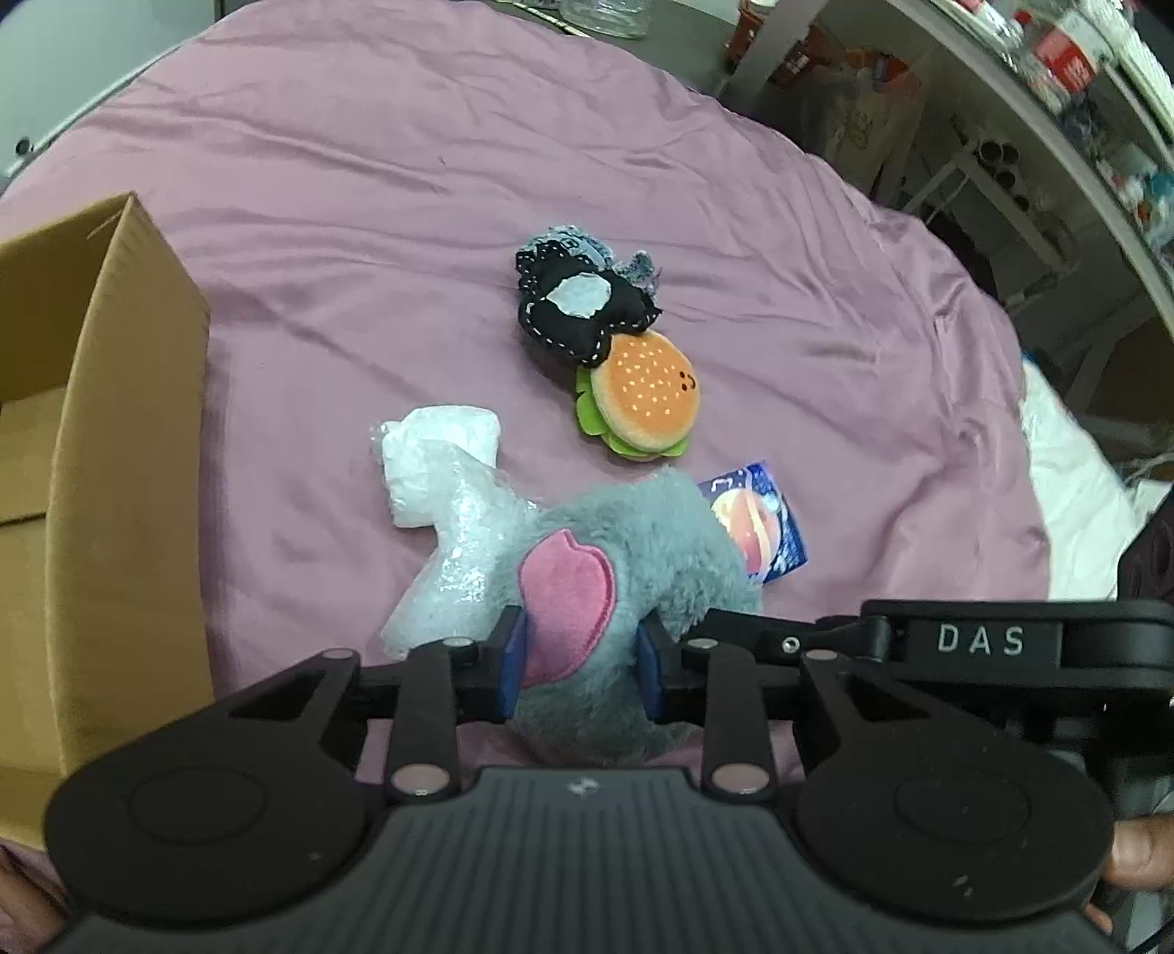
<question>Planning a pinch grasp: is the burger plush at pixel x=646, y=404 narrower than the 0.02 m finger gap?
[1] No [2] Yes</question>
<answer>[1] No</answer>
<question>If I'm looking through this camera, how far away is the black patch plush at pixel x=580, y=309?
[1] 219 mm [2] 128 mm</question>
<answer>[1] 219 mm</answer>
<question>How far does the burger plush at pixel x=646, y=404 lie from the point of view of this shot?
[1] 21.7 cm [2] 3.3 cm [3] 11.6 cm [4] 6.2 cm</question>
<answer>[1] 21.7 cm</answer>
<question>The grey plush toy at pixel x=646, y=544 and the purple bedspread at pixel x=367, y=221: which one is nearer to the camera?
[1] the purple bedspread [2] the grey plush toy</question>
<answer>[2] the grey plush toy</answer>
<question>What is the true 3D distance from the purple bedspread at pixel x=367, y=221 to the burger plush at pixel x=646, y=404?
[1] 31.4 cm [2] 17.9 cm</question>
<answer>[2] 17.9 cm</answer>
